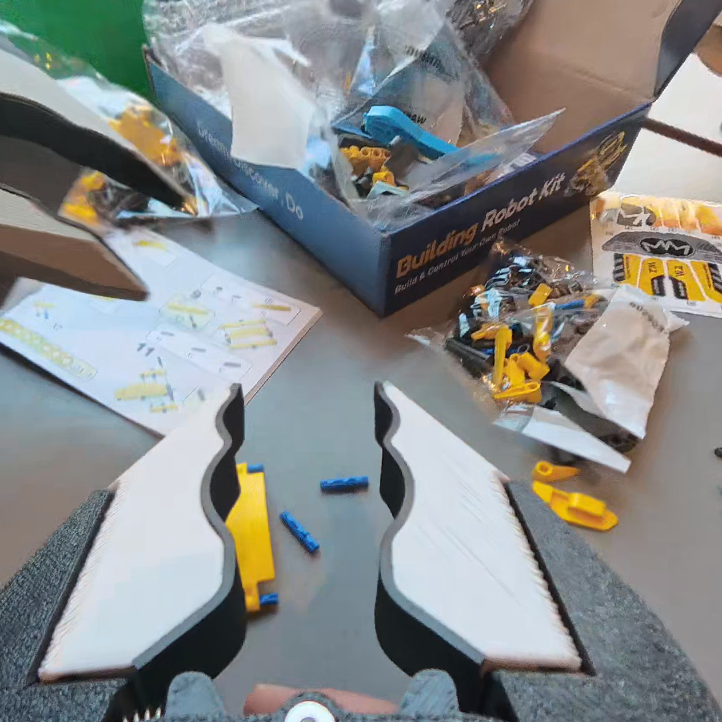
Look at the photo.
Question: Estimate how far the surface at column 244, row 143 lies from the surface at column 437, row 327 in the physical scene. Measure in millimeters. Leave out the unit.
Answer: 154

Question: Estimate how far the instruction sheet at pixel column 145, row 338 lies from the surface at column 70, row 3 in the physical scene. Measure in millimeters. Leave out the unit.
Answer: 308

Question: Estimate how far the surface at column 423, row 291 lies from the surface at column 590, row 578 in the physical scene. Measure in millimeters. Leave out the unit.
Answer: 248

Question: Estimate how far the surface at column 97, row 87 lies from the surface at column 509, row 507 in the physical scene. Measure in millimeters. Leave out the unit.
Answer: 400

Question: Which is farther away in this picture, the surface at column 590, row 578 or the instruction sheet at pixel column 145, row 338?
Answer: instruction sheet at pixel column 145, row 338

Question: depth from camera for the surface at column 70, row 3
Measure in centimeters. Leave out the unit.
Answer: 39.7

